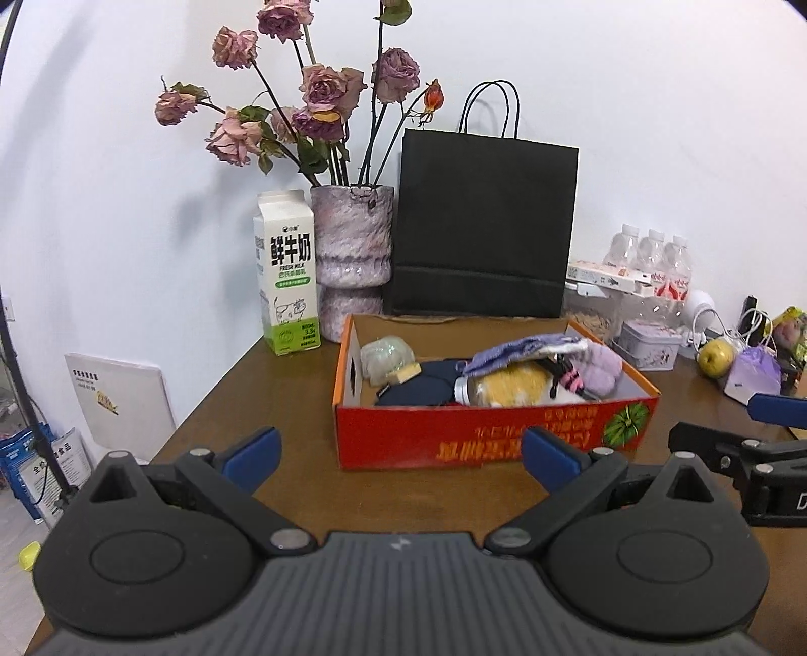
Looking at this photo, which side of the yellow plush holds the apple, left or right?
right
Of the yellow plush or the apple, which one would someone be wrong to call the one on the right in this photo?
the yellow plush
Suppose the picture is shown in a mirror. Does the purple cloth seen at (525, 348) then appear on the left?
yes
